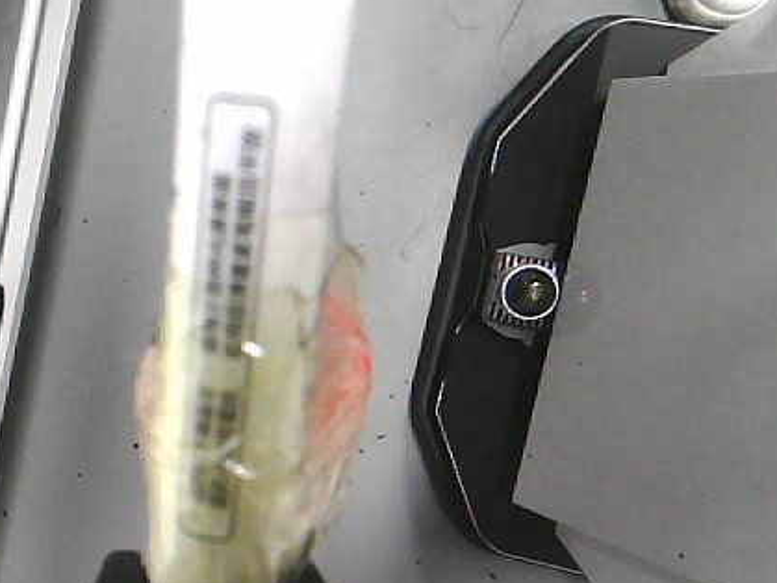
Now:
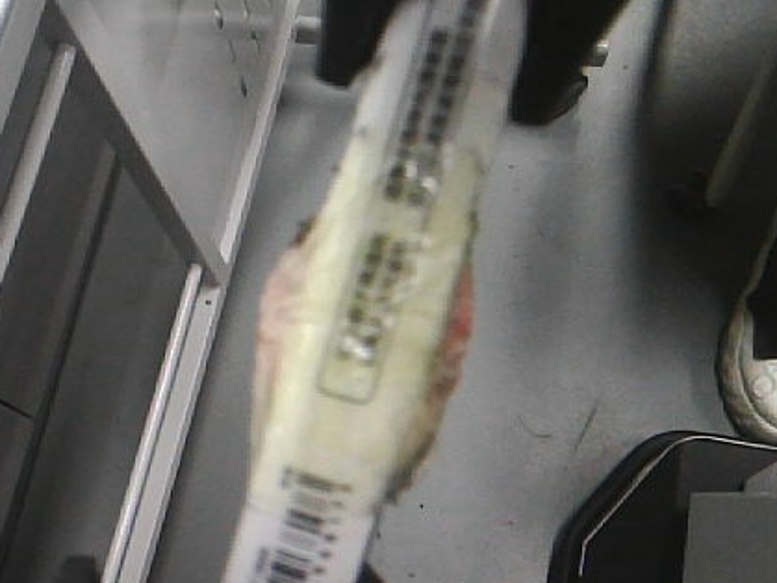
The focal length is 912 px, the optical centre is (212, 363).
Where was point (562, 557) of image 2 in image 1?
[476, 157]
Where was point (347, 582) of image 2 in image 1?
moved
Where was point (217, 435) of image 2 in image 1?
[122, 42]
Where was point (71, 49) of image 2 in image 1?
out of view
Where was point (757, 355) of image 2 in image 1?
out of view
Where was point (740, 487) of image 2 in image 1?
[662, 71]
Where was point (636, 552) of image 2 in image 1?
[549, 146]
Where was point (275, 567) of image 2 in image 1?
moved
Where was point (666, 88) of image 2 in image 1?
out of view
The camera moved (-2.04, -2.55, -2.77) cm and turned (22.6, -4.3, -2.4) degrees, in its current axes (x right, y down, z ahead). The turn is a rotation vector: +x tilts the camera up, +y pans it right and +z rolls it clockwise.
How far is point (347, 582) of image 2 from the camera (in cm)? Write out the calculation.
Match in image 1: it moved, so can't triangulate
Depth ≈ 9.7 cm
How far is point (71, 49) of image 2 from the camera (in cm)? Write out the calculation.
Match in image 1: out of view, so can't triangulate
Depth ≈ 41.7 cm
